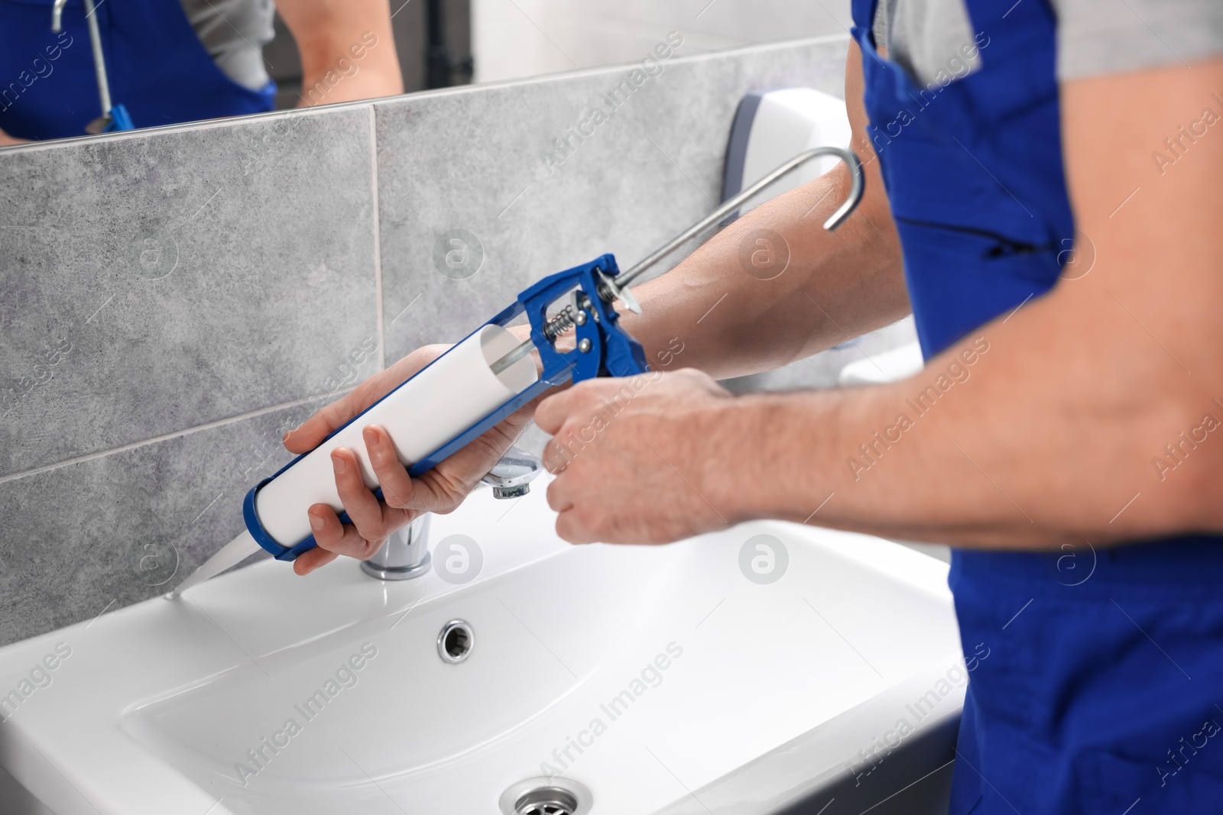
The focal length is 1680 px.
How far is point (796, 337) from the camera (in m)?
1.29
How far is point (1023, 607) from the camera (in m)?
1.05
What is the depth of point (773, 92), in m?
1.60
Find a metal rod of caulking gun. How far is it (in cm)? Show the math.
Pixel: (715, 216)
Endpoints: (492, 367), (855, 158)
Span in pixels = sqrt((855 - 492)^2 + (367 - 158)^2) = 419 px
Real span: about 25.2 cm
Depth = focal length * real span / span in pixels = 1680 * 25.2 / 419 = 101.0 cm
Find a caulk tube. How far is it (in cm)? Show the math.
Pixel: (405, 427)
Endpoints: (251, 532), (517, 344)
Span in pixels = sqrt((517 - 251)^2 + (532 - 344)^2) = 326 px
Real span: about 21.9 cm
Depth = focal length * real span / span in pixels = 1680 * 21.9 / 326 = 112.9 cm
